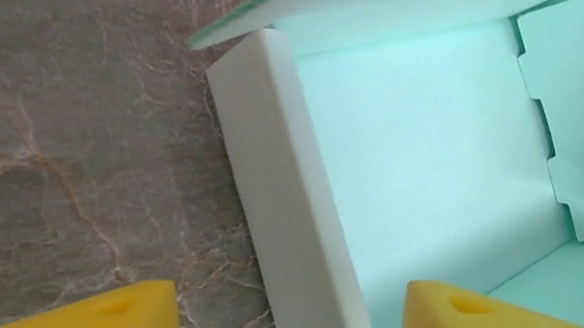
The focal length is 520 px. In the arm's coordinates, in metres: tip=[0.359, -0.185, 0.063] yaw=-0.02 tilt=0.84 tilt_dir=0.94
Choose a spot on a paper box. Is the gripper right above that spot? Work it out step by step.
Paper box: pixel (417, 91)
Where the gripper would land: (186, 279)
Offset right in the image: about 0.083 m
Offset up in the image: about 0.060 m
Image right, in the arm's axes = (cos(yaw), sin(yaw)) = (cos(-0.02), sin(-0.02)) = (1.000, -0.020)
Image up, in the arm's axes = (-sin(yaw), cos(yaw)) = (0.020, 1.000)
Move = offset right * image right + offset up * image up = 0.083 * (1.000, -0.020) + 0.060 * (0.020, 1.000) = (0.084, 0.058) m
New position = tip + move = (0.359, -0.185) + (0.084, 0.058) = (0.443, -0.127) m
Length of the move = sqrt(0.084^2 + 0.058^2) = 0.102 m
Lined up (within 0.02 m)? 0.102 >= 0.02, so no
